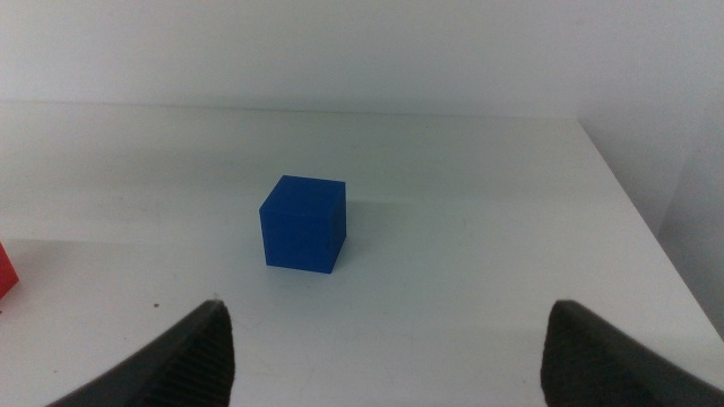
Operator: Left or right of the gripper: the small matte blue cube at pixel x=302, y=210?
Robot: left
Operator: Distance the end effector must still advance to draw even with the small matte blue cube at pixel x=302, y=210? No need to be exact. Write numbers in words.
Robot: two hundred twenty-nine millimetres
